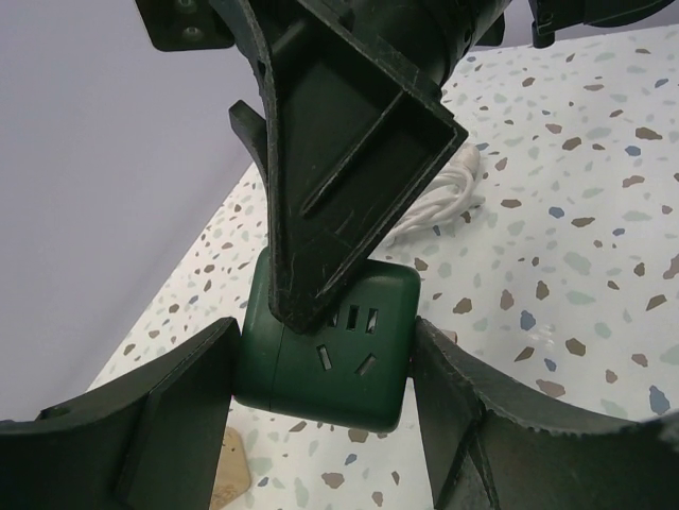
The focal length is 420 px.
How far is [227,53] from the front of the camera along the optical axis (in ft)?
2.187

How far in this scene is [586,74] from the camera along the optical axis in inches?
19.49

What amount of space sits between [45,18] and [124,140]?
0.151 m

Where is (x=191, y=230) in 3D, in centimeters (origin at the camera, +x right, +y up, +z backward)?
(-24.5, 4.5, -65.3)

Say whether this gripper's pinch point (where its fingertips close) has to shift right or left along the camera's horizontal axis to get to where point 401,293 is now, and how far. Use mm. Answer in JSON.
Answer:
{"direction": "right", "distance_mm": 26}

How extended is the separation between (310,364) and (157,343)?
1.524 feet

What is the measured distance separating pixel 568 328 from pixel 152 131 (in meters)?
0.575

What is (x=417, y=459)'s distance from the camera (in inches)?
12.72

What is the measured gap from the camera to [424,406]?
119mm

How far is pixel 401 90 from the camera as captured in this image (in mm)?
124

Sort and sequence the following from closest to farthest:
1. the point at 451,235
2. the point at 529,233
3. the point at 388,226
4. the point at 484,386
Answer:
the point at 484,386, the point at 388,226, the point at 529,233, the point at 451,235

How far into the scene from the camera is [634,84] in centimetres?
45.4

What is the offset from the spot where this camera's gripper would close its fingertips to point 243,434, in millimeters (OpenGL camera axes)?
(-92, -146, -252)

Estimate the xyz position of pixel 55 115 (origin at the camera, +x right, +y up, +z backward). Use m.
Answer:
(-0.348, 0.171, -0.489)

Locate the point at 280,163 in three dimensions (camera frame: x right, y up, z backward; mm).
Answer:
(-20, 29, -127)

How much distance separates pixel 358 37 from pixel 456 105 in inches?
18.99

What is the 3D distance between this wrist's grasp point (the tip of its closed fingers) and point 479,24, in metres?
0.152

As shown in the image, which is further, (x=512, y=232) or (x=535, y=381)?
(x=512, y=232)

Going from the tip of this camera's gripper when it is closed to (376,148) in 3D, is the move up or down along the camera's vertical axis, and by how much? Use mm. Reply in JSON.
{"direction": "up", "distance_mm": 60}

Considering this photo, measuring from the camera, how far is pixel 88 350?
1.843 ft

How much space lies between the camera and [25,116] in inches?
18.35

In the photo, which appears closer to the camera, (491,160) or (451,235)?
(451,235)

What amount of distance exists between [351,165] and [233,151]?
62.7 cm

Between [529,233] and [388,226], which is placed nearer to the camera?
[388,226]

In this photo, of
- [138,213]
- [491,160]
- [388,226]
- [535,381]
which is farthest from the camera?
[138,213]

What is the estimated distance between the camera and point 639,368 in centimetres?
29.7

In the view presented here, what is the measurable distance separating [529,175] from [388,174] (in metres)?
0.364
